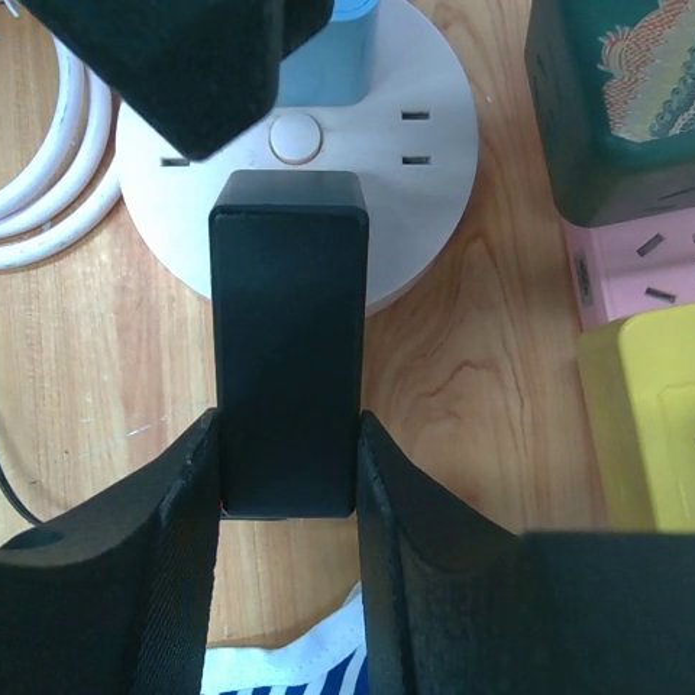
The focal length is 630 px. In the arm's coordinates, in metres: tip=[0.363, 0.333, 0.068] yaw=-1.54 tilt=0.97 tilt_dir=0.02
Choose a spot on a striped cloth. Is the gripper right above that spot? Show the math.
Striped cloth: pixel (319, 666)
Where the gripper would land: (291, 426)
Offset right in the picture ≈ 0.008 m
Offset up in the picture ≈ -0.069 m
Picture right, in the arm's axes = (cos(yaw), sin(yaw)) = (cos(-1.54), sin(-1.54)) = (0.031, -1.000)
Picture up, in the arm's axes = (-sin(yaw), cos(yaw)) = (1.000, 0.031)
Move = offset right · picture right + offset up · picture up = 0.008 · (0.031, -1.000) + (-0.069) · (1.000, 0.031) = (-0.069, -0.010) m
Target = tip + move = (0.363, 0.333) + (-0.069, -0.010) = (0.294, 0.323) m
Distance to move = √((-0.069)² + (-0.010)²) = 0.070 m
Lined up (within 0.02 m)? 0.070 ≥ 0.02, so no
